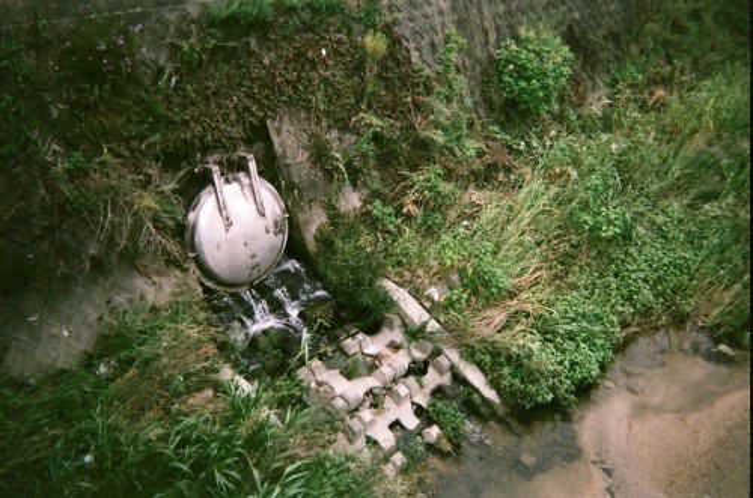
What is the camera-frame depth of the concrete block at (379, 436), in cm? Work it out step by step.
Edges: (369, 423), (395, 445)
Actual size across the view ≈ 27.8 cm
Size in the image = sqrt((395 - 369)^2 + (445 - 423)^2) = 34 px
Focal length ≈ 610 px
Depth = focal length * actual size / size in the image = 610 * 27.8 / 34 = 498.8 cm
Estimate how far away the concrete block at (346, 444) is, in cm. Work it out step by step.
Edges: (332, 444), (364, 449)
Actual size across the view ≈ 25.8 cm
Size in the image = sqrt((364 - 332)^2 + (449 - 444)^2) = 32 px
Depth = focal length * actual size / size in the image = 610 * 25.8 / 32 = 491.8 cm
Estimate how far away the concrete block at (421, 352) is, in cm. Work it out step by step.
Edges: (409, 347), (433, 347)
Actual size across the view ≈ 23.2 cm
Size in the image = 433 - 409 = 24 px
Depth = focal length * actual size / size in the image = 610 * 23.2 / 24 = 589.7 cm
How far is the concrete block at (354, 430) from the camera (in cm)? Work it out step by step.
Edges: (348, 419), (358, 439)
Actual size across the view ≈ 18.6 cm
Size in the image = sqrt((358 - 348)^2 + (439 - 419)^2) = 22 px
Depth = focal length * actual size / size in the image = 610 * 18.6 / 22 = 515.7 cm
